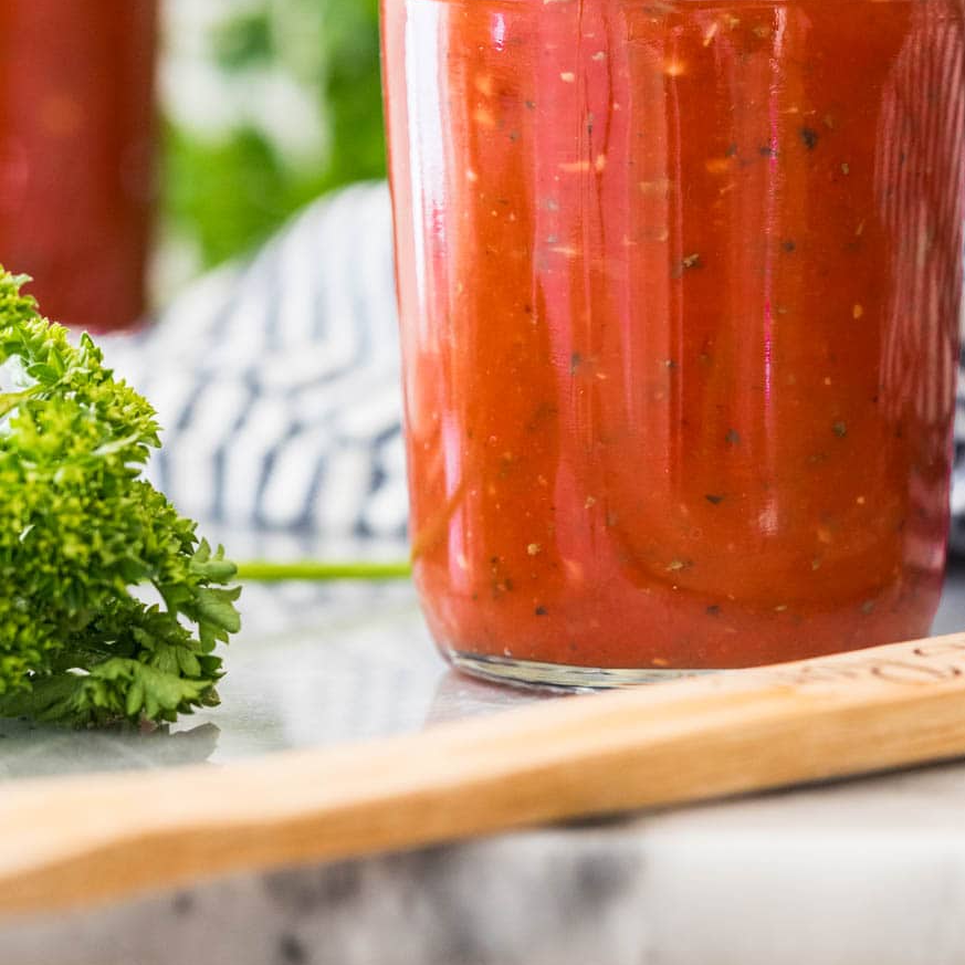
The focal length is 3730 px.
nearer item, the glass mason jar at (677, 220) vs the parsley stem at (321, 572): The glass mason jar
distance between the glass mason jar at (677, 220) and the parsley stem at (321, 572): 106 mm
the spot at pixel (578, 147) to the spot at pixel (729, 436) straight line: 38 mm
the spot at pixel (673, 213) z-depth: 437 mm
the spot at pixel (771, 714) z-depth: 396 mm
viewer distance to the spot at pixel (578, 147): 439 mm
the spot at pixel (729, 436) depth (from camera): 440 mm
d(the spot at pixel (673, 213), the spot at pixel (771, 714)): 67 mm
